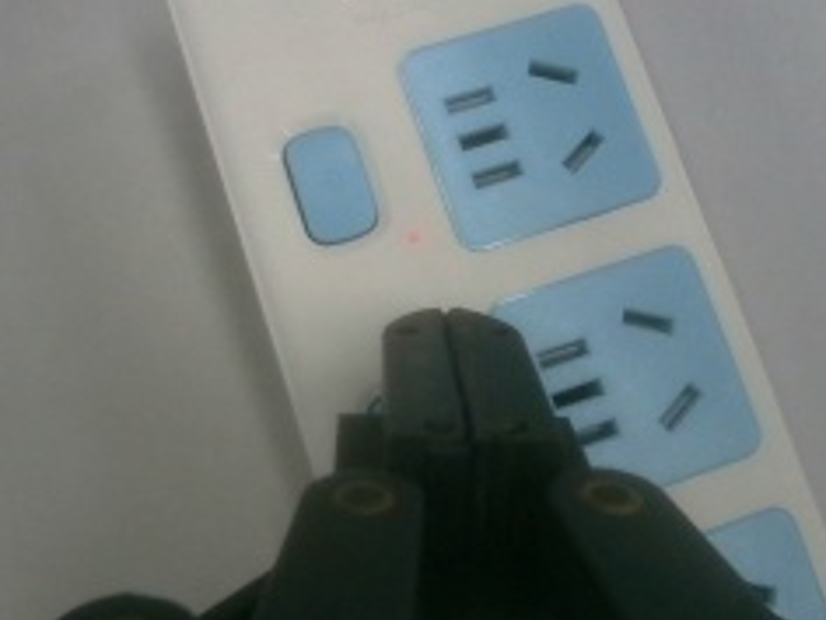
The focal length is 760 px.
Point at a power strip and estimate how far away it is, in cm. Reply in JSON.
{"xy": [446, 152], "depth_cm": 11.8}
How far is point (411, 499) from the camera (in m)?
0.070
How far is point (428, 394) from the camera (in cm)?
8.0
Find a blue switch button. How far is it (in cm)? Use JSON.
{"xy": [323, 166], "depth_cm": 11.7}
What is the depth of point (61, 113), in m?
0.145
